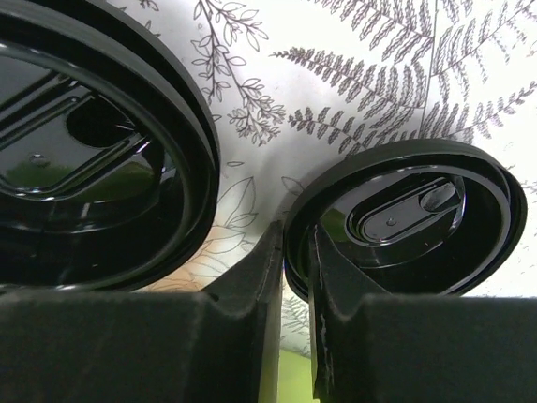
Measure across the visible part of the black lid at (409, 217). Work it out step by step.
Physical span ~ 8.8 cm
Edges: (287, 221), (526, 214)
Span in pixels = sqrt((526 - 287)**2 + (221 - 214)**2) = 239 px
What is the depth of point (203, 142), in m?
0.09
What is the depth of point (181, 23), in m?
0.10
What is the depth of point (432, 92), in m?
0.13
